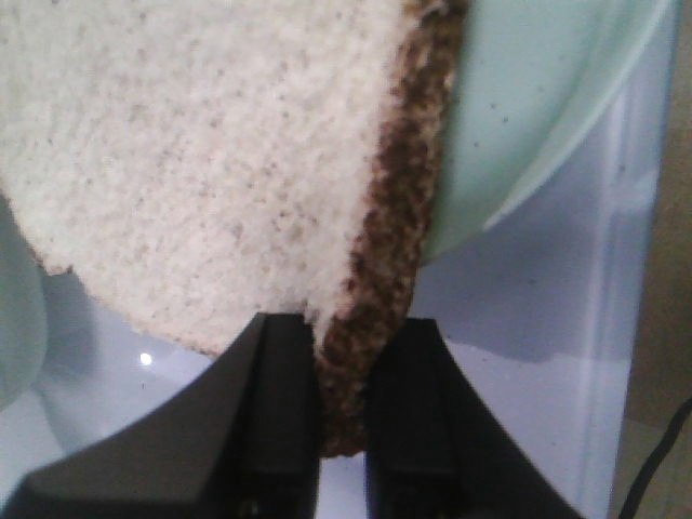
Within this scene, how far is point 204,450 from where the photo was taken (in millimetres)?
69

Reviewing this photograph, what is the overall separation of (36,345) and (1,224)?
51mm

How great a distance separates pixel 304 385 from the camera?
0.297 feet

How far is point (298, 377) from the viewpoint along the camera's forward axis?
0.093 meters

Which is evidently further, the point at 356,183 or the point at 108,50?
the point at 108,50

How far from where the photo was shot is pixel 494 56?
0.109 meters

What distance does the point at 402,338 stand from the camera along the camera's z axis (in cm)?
10.4

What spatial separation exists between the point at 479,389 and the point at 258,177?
0.261ft

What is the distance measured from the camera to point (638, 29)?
82mm

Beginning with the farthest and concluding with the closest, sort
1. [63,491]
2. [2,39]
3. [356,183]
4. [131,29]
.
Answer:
[2,39], [131,29], [356,183], [63,491]

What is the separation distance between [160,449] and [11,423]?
0.302m

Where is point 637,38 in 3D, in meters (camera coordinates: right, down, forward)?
(0.045, -0.030, 0.082)

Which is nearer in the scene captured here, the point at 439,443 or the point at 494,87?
the point at 439,443

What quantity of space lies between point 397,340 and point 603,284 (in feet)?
0.162

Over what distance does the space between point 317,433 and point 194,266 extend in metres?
0.065

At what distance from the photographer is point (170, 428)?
74 millimetres

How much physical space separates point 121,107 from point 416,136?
0.085 meters

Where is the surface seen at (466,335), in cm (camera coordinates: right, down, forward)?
(3.1, 2.6, 13.7)

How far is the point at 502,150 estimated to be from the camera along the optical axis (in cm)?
11.1

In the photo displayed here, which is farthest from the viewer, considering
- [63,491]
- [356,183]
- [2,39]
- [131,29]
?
[2,39]

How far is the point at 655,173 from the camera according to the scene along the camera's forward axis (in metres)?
0.105

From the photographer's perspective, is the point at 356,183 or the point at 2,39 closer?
the point at 356,183

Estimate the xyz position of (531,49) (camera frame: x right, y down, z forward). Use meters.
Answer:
(0.036, -0.036, 0.104)
